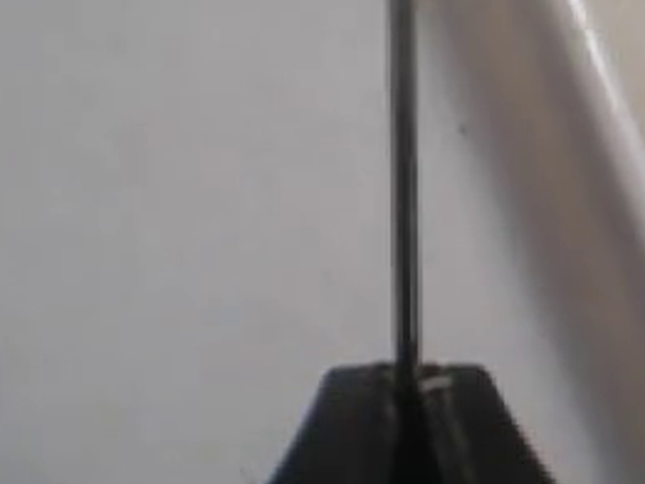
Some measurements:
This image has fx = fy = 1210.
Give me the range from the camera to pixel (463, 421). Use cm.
Roughly 10.3 cm.
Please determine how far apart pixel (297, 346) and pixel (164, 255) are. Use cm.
Roughly 2.1 cm.
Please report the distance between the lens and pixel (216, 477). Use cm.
Roughly 15.1 cm.
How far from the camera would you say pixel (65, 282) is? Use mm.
Roughly 145 mm.
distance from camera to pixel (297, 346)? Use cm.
Roughly 15.5 cm.
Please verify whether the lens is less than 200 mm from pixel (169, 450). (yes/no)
Yes.
